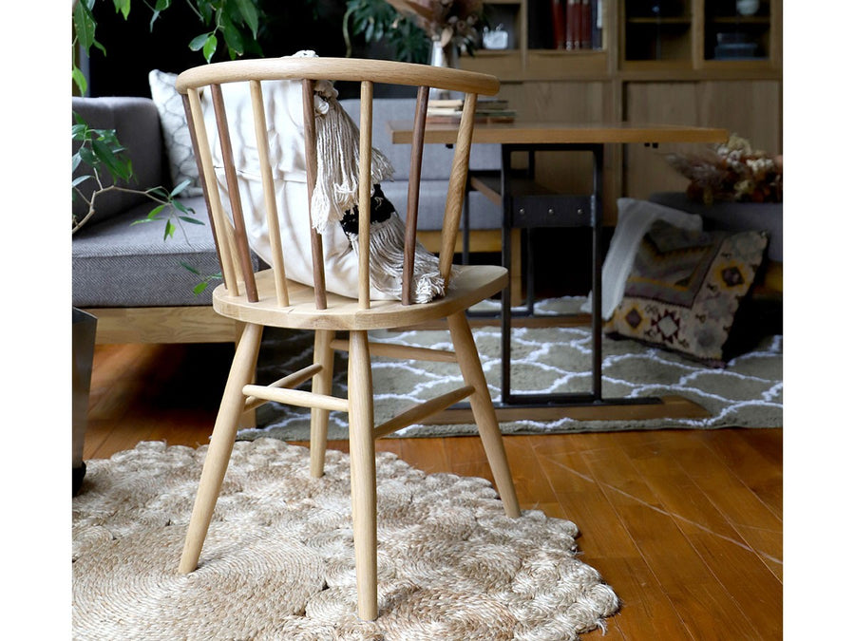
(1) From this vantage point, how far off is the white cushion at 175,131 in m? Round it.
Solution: About 3.9 meters
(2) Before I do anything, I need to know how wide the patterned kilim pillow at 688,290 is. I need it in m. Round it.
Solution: About 0.4 meters
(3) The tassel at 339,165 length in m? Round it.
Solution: About 0.2 meters
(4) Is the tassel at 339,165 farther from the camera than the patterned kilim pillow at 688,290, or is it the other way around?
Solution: The patterned kilim pillow
